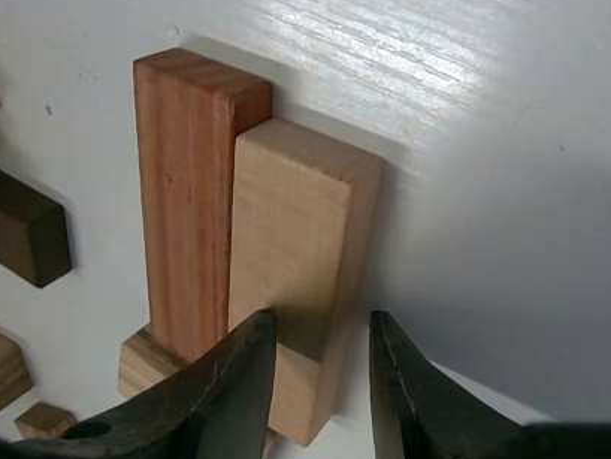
Operator: Please report the distance between the lens and the spot at column 284, row 341.
Robot: Roughly 149 mm
Operator: Quick one: depth of the spot at column 206, row 226?
Robot: Roughly 145 mm
Operator: How far does the camera sit from the spot at column 607, row 159?
Robot: Roughly 101 mm
Operator: Work out how far the spot at column 342, row 42 is from the spot at column 206, row 226.
Robot: Roughly 55 mm
Operator: How much distance separates the camera from the spot at column 519, row 27?
Robot: Roughly 100 mm
Operator: Which has the larger distance to the camera, the spot at column 430, row 186 or the spot at column 112, row 142?
Robot: The spot at column 112, row 142
Operator: What's the depth of the spot at column 342, row 42 in this frame?
Robot: Roughly 120 mm
